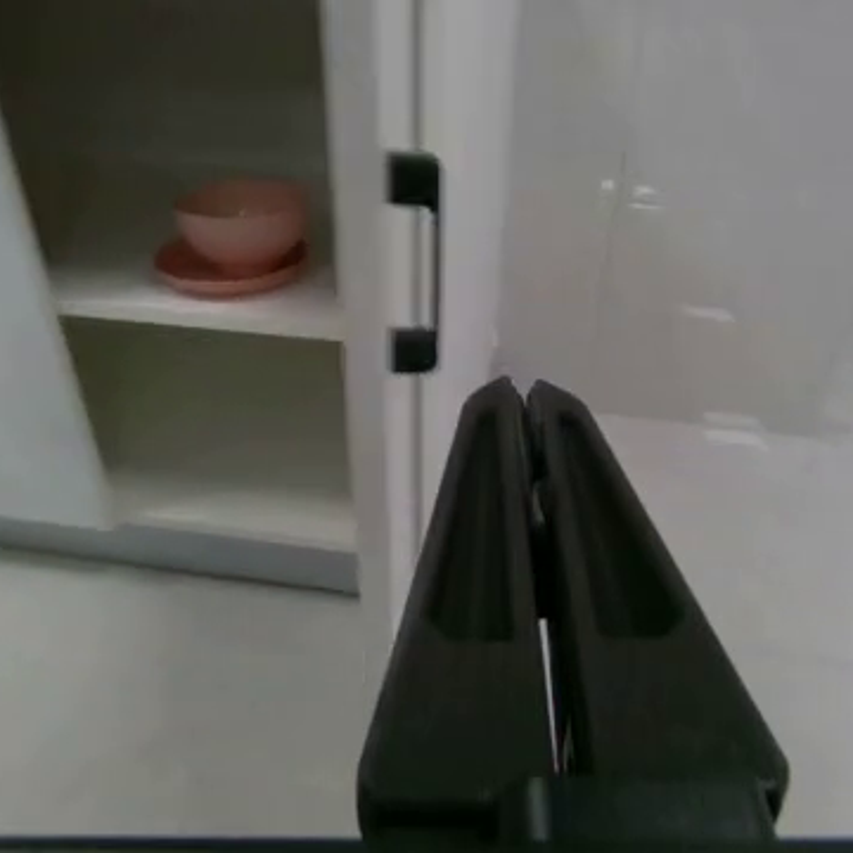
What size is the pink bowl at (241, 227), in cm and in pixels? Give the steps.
Actual size ≈ 13.0 cm
Edge pixels: (178, 227), (304, 227)
Size in pixels = 304 − 178 = 126 px
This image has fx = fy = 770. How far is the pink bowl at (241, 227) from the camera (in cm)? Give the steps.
Distance from the camera = focal length × actual size ÷ size in pixels = 770 × 13.0 ÷ 126 = 79.4 cm
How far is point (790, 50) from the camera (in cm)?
107.2
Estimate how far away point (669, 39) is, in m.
1.083
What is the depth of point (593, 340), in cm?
138.5
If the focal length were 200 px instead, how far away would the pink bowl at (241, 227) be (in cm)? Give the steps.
Distance from the camera = focal length × actual size ÷ size in pixels = 200 × 13.0 ÷ 126 = 20.6 cm
